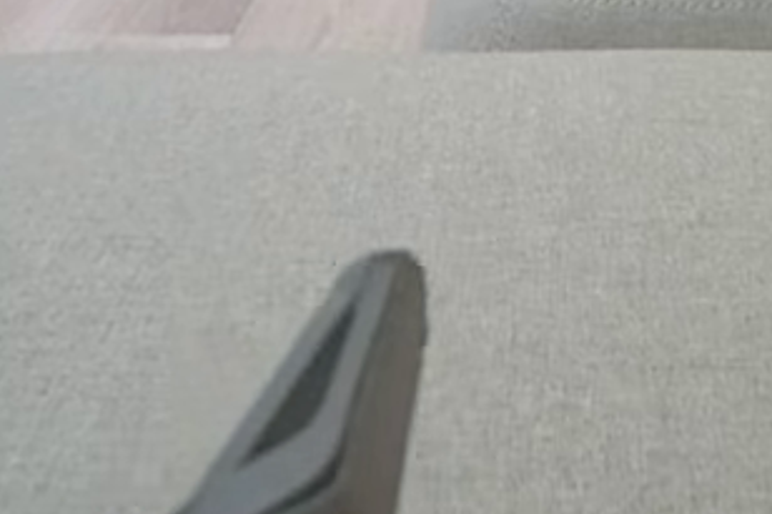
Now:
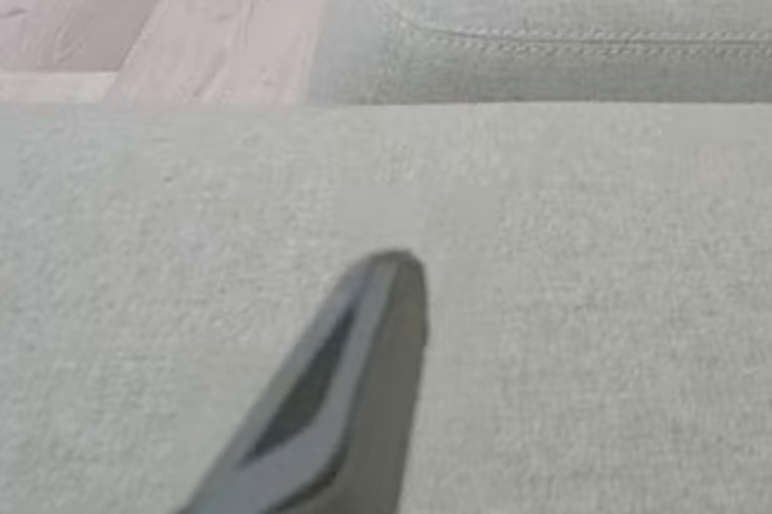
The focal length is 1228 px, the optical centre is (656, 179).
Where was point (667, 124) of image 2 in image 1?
[770, 67]
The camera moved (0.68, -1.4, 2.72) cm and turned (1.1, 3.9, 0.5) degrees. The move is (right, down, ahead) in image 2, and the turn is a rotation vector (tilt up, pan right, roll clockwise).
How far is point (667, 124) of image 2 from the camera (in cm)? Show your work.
In image 1: (770, 67)
Lens distortion: small
Corrected for the turn = (770, 67) rotated by (-1.1, -3.9, -0.5) degrees = (685, 91)
Disparity in y = 91 - 124 = -33 px
Pixels from centre = 91 - 179 = -88 px
Depth = (focal length * move down - pixels from centre * move ahead) / disparity = (1228 * (-1.4) - (-88) * 2.72) / (-33) = (-1719.2 - (-239.36)) / (-33) = -1479.84 / (-33) = 44.8 cm
